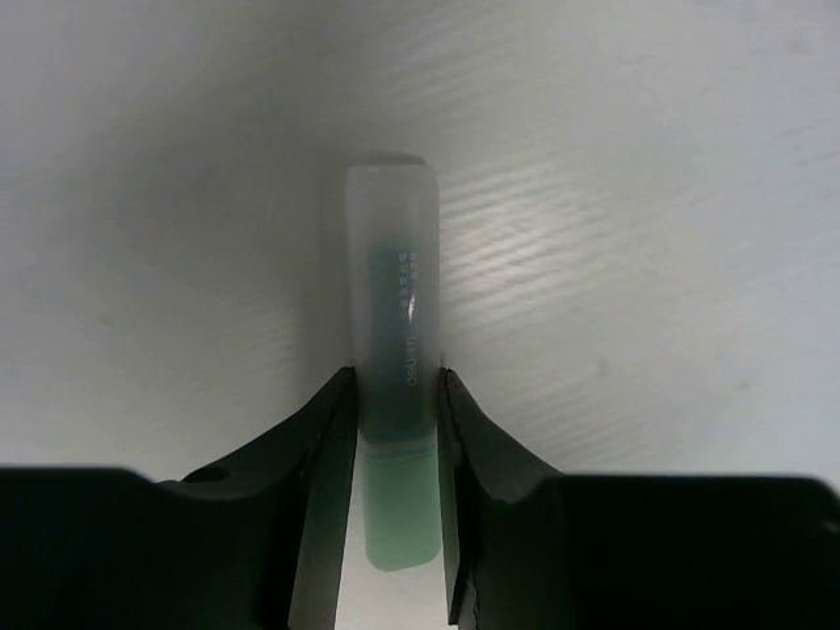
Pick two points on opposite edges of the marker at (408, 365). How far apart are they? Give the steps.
True span ≈ 2.3 cm
Edges: (354, 365), (438, 365)
Apparent span = 438 - 354 = 84 px
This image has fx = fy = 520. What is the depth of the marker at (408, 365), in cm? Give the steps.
Depth = focal length · true span / apparent span = 520 · 2.3 / 84 = 14.2 cm
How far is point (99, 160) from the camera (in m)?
0.128
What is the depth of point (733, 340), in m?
0.154
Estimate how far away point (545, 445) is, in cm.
16.2
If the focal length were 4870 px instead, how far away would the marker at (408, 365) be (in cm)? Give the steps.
Depth = focal length · true span / apparent span = 4870 · 2.3 / 84 = 133.3 cm
